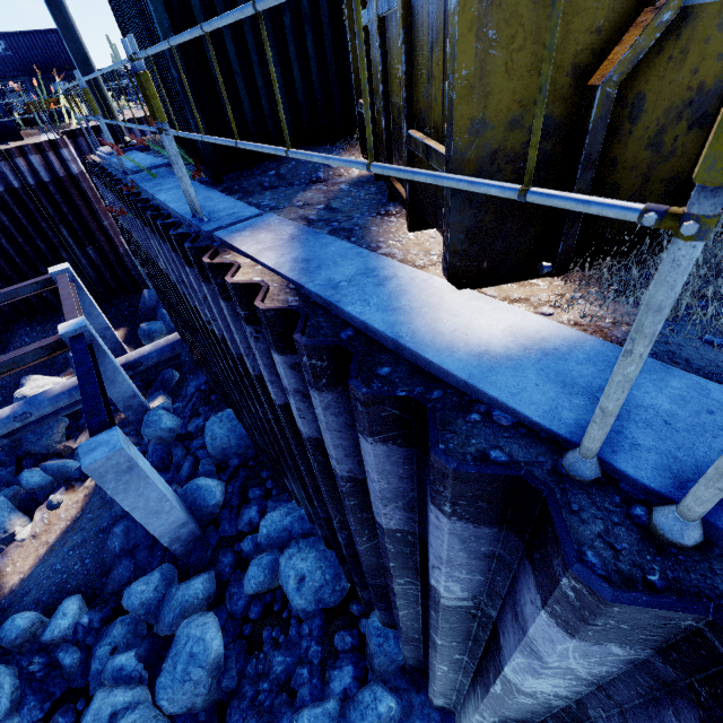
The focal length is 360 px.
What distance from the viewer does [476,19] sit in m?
1.33

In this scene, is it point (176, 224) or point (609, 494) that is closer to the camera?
point (609, 494)

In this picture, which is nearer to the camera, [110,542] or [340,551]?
[340,551]

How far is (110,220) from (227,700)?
18.2 metres

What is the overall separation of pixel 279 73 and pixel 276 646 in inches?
330

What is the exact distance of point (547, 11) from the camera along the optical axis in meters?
1.34

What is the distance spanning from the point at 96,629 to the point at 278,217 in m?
9.35

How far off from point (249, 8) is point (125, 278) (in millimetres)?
19683

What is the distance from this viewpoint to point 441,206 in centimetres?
211

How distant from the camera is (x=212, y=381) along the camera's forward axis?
964cm

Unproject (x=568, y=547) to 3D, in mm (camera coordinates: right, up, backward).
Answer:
(572, -513, -998)

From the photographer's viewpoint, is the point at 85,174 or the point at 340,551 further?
the point at 85,174

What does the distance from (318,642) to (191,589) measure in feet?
9.15

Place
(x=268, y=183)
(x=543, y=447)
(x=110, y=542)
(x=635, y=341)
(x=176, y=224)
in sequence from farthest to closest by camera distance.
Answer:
(x=110, y=542) > (x=268, y=183) > (x=176, y=224) > (x=543, y=447) > (x=635, y=341)

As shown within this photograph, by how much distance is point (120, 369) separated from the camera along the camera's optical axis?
33.0 ft

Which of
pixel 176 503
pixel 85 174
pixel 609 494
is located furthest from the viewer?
pixel 85 174

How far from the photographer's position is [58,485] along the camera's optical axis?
37.3 feet

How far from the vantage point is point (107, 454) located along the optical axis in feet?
18.6

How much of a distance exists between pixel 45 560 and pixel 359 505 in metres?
10.9

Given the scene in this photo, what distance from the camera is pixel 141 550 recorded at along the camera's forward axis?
856 centimetres

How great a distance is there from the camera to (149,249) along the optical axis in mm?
6043

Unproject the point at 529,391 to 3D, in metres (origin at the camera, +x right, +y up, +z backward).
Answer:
(0.66, -0.12, -1.42)

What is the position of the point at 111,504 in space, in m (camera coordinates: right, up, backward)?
(-6.64, -3.79, -9.59)
